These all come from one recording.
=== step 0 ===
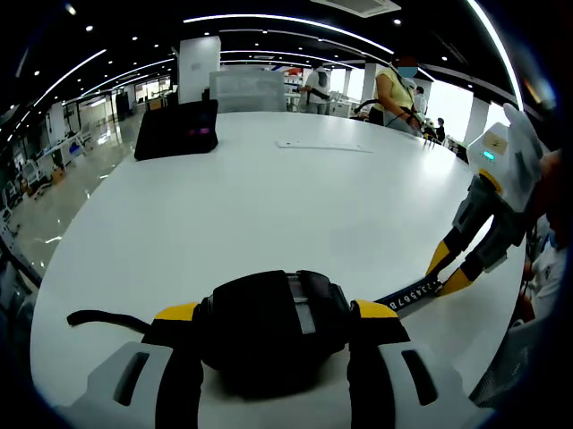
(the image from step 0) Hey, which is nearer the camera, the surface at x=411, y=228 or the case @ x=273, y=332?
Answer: the case @ x=273, y=332
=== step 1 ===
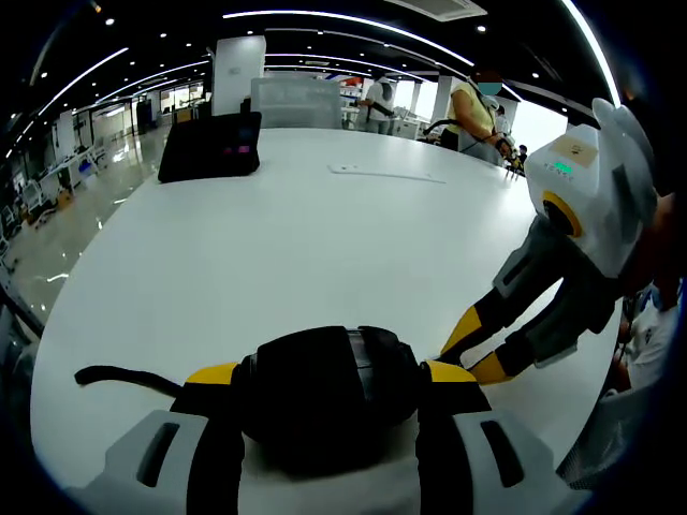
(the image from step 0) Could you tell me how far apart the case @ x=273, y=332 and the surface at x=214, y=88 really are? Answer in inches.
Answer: 47.5 inches
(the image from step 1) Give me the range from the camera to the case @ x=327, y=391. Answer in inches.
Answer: 2.6 inches
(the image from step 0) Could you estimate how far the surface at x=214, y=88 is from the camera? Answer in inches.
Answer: 34.4 inches
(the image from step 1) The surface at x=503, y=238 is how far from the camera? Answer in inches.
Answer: 14.1 inches
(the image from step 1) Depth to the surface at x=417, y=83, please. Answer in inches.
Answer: 183.6 inches
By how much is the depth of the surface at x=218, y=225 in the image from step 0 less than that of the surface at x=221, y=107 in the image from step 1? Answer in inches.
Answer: 135.4 inches
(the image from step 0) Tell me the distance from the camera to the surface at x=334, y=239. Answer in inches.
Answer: 9.0 inches
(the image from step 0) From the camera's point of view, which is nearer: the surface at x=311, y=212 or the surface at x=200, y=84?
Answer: the surface at x=311, y=212
